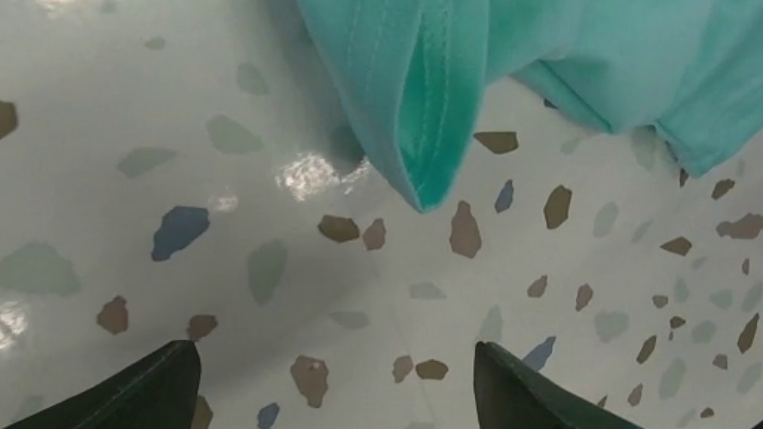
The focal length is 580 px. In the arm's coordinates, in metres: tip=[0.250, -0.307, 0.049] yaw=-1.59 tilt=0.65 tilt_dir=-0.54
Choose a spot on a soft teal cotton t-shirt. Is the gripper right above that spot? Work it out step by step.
Soft teal cotton t-shirt: pixel (674, 15)
Where the gripper would land: (294, 304)
Gap right in the image ~ 0.106 m
Gap up in the image ~ 0.087 m
Image right, in the arm's axes = (cos(yaw), sin(yaw)) = (cos(-1.59), sin(-1.59)) = (-0.019, -1.000)
Image up, in the arm's axes = (-sin(yaw), cos(yaw)) = (1.000, -0.019)
Move = gap right * image right + gap up * image up = 0.106 * (-0.019, -1.000) + 0.087 * (1.000, -0.019) = (0.085, -0.108) m
Target = tip + move = (0.250, -0.307) + (0.085, -0.108) = (0.335, -0.415) m
Length of the move = sqrt(0.085**2 + (-0.108)**2) = 0.137 m
Lined up (within 0.02 m)? 0.137 >= 0.02, so no
